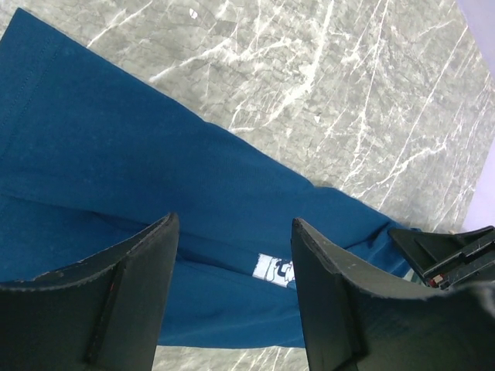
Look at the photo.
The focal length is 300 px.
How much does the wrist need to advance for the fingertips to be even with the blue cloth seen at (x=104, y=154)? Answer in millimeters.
The blue cloth seen at (x=104, y=154): 80 mm.
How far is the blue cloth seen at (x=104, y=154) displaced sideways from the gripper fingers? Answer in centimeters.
Best guess: 10.2 cm left.
